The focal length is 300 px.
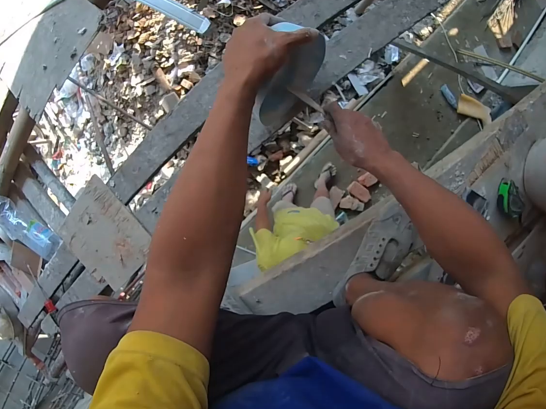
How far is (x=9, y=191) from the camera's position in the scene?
0.69 meters

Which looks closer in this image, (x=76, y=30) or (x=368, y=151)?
(x=368, y=151)

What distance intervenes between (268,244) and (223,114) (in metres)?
1.02

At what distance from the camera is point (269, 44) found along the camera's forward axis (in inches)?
12.36

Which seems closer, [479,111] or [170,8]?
[170,8]

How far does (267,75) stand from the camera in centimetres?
32.9

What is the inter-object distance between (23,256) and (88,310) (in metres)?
0.80

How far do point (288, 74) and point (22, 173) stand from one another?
0.86 m

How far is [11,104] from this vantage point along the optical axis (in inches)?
23.06

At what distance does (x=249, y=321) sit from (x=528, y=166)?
646 millimetres

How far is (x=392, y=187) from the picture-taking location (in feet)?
1.27

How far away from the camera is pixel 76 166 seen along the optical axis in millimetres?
2791

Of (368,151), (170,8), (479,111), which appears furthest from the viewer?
(479,111)

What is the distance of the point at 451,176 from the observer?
522 mm

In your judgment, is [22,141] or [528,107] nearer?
[528,107]

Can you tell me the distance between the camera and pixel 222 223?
10.99 inches

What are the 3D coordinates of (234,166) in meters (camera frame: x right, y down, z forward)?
(-0.039, -0.038, 0.298)

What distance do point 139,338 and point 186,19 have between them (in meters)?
0.54

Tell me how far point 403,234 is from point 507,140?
32.9cm

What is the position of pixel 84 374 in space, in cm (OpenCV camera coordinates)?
(-18.2, 16.6, 21.0)

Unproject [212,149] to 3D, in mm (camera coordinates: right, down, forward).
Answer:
(-59, -54, 285)

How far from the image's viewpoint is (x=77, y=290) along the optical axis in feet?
2.20

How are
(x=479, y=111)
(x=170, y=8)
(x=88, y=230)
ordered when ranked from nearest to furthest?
(x=170, y=8) → (x=88, y=230) → (x=479, y=111)
